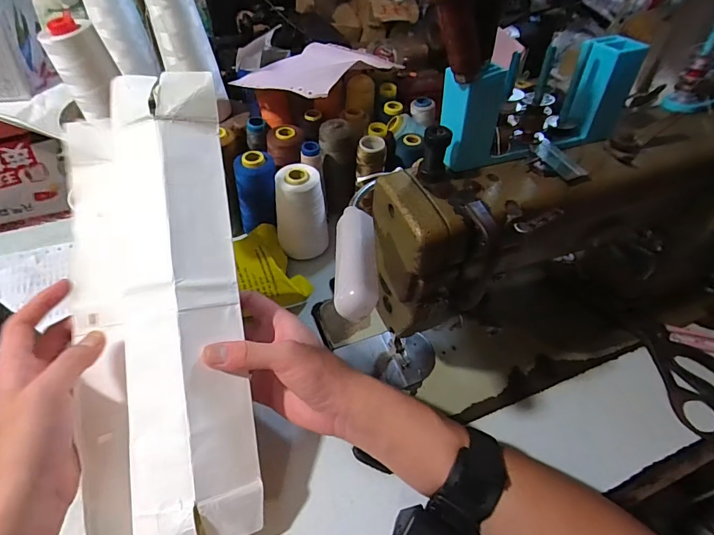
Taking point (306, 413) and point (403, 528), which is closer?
point (403, 528)

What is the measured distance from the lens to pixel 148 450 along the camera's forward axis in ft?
0.924

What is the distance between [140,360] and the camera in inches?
11.47

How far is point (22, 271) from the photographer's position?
1.564 feet

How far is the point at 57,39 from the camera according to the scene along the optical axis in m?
0.452

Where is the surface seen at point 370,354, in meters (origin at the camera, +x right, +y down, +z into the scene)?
(0.014, 0.090, 0.423)

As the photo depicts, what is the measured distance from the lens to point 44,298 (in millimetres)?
316

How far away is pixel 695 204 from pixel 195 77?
1.430 feet

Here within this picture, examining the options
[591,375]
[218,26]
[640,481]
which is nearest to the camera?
[640,481]

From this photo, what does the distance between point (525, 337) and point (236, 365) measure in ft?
0.993

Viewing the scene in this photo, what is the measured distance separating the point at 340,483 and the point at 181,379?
163mm

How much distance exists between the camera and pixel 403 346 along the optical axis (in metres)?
0.424

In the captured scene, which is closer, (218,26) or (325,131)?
(325,131)

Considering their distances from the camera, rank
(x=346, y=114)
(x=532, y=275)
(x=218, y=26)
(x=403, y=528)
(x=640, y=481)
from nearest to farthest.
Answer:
(x=403, y=528) < (x=640, y=481) < (x=532, y=275) < (x=346, y=114) < (x=218, y=26)

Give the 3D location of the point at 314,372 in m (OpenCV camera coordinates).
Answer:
(-0.032, 0.078, 0.302)

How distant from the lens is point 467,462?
29.4 cm

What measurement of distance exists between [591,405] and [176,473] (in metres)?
0.364

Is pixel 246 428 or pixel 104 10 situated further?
pixel 104 10

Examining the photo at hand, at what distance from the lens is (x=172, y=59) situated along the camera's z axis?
0.489 meters

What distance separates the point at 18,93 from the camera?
0.663 metres

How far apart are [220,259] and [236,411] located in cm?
11.4

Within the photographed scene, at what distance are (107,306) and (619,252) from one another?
0.485 m

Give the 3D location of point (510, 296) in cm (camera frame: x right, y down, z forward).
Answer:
(17.3, 3.3, 46.0)
